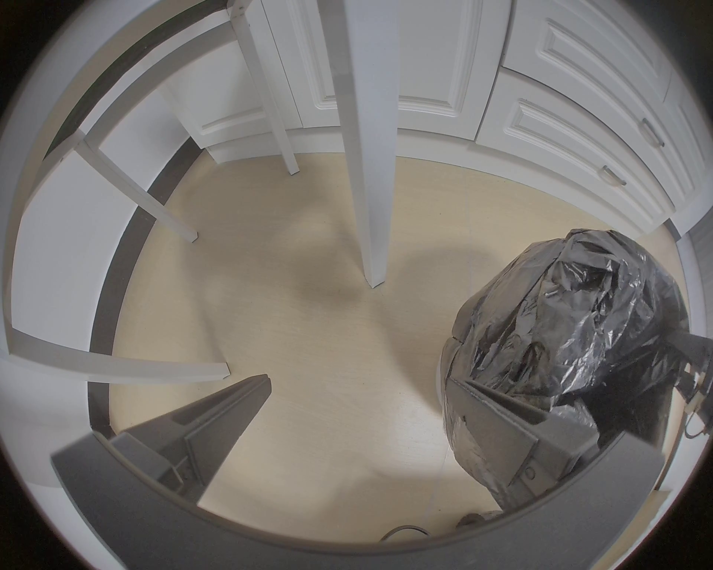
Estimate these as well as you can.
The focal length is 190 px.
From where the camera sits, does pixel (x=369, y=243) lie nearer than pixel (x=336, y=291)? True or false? True
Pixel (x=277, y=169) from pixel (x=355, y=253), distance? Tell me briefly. 36.0cm
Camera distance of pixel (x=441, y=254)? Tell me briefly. Looks like 33.8cm.
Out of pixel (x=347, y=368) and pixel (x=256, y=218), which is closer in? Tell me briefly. Pixel (x=347, y=368), it seems.
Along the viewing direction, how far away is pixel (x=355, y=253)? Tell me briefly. 35.5cm, roughly.
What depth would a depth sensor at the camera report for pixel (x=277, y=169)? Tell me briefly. Somewhere near 46.3cm.
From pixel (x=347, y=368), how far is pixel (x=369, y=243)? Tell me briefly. Around 20.3cm.
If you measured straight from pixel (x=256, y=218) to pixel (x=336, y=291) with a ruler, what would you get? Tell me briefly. Around 27.4cm.
